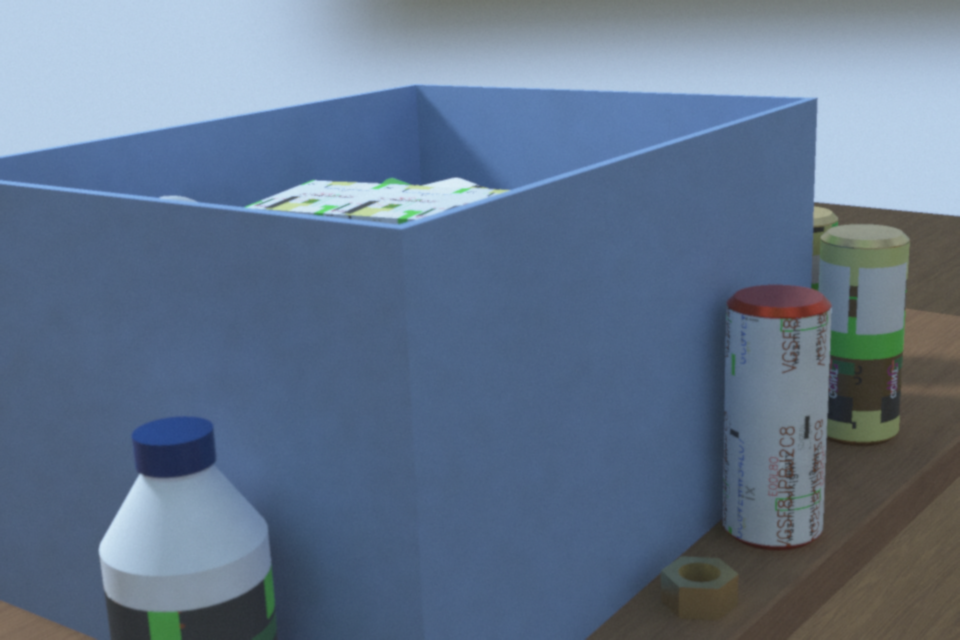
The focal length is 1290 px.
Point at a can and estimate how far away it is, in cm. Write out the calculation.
Location: (864, 330)
Endpoints: (857, 445), (865, 224)
Apparent size = √((865 - 857)² + (445 - 224)²) = 221 px
Real size ≈ 13.9 cm
Distance = focal length · real size / apparent size = 1290 · 13.9 / 221 = 81.1 cm
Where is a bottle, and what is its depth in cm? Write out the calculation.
Location: (186, 545)
Endpoints: (103, 539), (266, 524)
Apparent size = √((266 - 103)² + (539 - 524)²) = 164 px
Real size ≈ 6.0 cm
Distance = focal length · real size / apparent size = 1290 · 6.0 / 164 = 47.2 cm
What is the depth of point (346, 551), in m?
0.51
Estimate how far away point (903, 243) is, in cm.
78.4
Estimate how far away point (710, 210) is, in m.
0.66
